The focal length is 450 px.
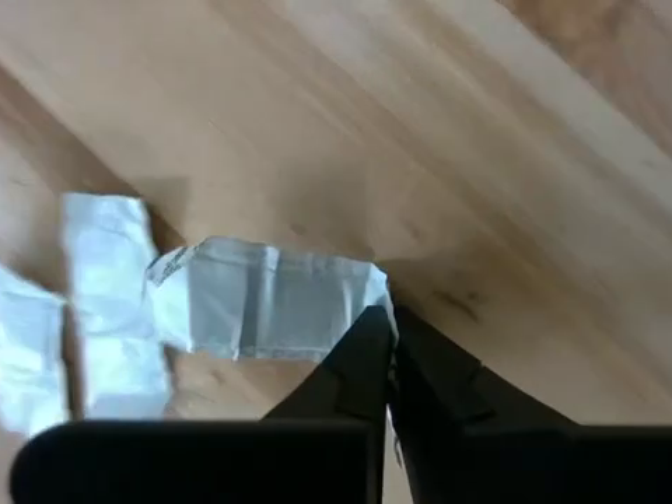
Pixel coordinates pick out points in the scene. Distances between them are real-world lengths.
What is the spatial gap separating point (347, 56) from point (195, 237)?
5.8 cm

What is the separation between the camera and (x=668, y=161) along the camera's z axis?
3.35 inches

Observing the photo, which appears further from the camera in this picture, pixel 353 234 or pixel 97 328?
pixel 97 328

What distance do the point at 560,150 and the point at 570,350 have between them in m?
0.043

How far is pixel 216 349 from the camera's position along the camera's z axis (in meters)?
0.118

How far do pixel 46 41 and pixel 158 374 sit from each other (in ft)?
0.302

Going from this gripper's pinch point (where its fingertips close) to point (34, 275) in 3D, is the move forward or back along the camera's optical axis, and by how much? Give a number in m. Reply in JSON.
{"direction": "forward", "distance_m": 0.026}

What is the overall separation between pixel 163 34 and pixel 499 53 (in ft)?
0.251

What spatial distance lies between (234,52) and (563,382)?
10.5cm

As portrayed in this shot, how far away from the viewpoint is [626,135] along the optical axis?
0.086 metres

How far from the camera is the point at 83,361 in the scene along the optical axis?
0.135 meters

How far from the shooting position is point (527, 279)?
0.097 m

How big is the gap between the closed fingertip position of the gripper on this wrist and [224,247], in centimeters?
4.6

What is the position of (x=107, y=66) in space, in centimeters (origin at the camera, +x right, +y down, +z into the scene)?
(-5.7, -4.6, 11.4)

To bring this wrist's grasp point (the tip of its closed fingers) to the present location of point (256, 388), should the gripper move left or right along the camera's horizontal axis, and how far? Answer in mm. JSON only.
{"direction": "left", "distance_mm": 34}

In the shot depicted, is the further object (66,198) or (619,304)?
(66,198)

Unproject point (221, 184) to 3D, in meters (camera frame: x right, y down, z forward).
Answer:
(-0.028, -0.017, 0.112)

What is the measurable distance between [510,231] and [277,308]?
0.057 metres

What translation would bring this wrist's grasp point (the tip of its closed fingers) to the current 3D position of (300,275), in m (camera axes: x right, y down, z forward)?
(-0.021, -0.014, 0.002)

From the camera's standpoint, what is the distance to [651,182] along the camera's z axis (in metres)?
0.087

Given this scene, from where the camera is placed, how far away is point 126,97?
4.49 inches

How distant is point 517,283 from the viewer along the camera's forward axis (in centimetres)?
9.8

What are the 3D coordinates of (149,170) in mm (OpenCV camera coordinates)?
(-48, -21, 117)

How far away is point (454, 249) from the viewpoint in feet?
0.328

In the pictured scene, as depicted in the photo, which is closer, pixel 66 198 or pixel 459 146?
pixel 459 146
